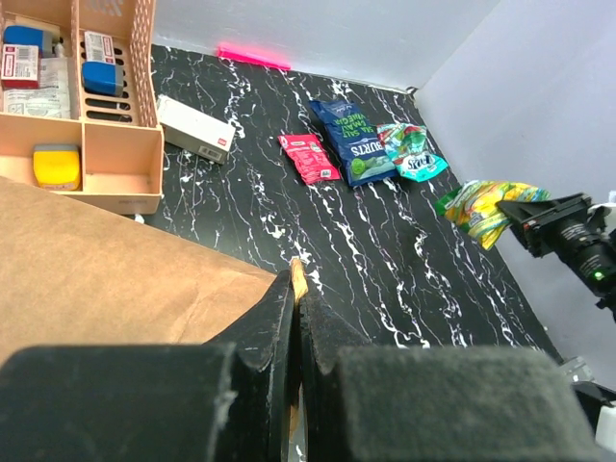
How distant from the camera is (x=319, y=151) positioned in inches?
27.09

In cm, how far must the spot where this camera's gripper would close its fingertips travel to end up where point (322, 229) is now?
45.8

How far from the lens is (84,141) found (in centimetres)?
40.0

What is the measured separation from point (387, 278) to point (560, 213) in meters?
0.268

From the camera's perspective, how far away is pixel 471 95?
901 millimetres

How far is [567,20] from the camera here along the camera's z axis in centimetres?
72.8

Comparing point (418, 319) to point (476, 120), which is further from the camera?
point (476, 120)

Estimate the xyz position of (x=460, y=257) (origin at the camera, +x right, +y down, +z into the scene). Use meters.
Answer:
(0.313, 0.047, 0.739)

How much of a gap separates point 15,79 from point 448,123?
88.6 cm

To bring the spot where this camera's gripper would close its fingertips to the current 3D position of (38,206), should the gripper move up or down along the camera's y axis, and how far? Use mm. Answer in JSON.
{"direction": "up", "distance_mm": 38}

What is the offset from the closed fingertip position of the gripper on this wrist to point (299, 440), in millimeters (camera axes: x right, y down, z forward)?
(0, 214, 273)

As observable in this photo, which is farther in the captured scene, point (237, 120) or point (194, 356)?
point (237, 120)

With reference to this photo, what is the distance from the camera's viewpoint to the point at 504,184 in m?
0.633

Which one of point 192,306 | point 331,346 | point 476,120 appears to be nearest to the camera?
point 331,346

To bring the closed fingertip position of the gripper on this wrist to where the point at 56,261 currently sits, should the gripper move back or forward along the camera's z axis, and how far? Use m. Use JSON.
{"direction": "forward", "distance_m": 0.081}

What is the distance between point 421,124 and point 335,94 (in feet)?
0.835

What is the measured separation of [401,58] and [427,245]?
1.600ft

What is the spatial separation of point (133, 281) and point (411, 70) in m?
0.931

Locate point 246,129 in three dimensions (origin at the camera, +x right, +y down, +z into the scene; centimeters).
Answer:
(-9.2, -17.7, 64.0)

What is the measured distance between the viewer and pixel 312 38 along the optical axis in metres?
0.771

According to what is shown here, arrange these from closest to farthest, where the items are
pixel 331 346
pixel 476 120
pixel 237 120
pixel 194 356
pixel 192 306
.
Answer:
pixel 194 356, pixel 331 346, pixel 192 306, pixel 237 120, pixel 476 120

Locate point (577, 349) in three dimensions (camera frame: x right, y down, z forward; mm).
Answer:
(555, 233, 746)

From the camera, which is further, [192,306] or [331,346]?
[192,306]

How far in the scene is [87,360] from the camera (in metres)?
0.033

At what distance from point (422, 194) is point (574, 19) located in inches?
17.17

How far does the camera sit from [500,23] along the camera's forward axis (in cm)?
83.4

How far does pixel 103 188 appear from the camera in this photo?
1.519 feet
